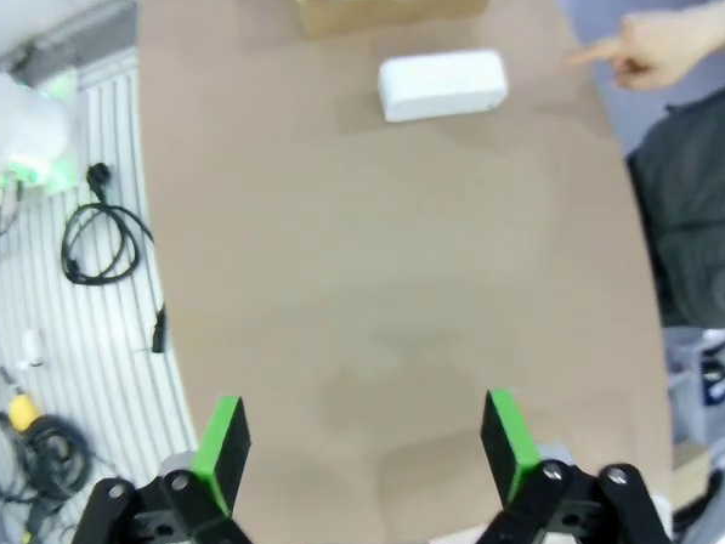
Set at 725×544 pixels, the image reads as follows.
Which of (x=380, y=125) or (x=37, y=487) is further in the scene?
(x=37, y=487)

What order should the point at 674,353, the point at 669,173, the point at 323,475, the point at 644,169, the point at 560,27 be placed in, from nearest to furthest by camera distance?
the point at 323,475 < the point at 560,27 < the point at 669,173 < the point at 644,169 < the point at 674,353

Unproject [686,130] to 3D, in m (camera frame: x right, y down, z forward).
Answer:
(0.475, -0.209, 0.502)

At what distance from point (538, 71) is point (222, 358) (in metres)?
0.53

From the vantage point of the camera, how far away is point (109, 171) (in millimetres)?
621

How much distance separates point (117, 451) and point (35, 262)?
35.1 cm

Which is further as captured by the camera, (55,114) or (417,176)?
(55,114)

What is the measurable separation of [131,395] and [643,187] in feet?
2.91

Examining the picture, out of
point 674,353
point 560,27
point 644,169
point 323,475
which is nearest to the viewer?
point 323,475

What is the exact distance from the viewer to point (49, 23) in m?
1.25

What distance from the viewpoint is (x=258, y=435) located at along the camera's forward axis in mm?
476

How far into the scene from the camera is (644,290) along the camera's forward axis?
0.48 metres

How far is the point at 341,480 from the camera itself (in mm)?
472

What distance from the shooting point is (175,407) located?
1.990 feet

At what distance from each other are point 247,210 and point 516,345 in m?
0.34

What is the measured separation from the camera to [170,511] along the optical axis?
0.281 ft

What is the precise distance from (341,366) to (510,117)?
1.170ft

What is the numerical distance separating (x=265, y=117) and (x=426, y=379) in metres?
0.36

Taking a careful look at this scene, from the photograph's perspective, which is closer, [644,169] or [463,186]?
[463,186]

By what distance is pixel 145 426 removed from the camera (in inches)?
23.87

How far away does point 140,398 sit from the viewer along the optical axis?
609 millimetres

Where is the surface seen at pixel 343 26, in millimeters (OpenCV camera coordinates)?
(-23, -301, 485)

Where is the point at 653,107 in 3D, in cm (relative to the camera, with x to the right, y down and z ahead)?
(120.9, -68.7, 147.0)
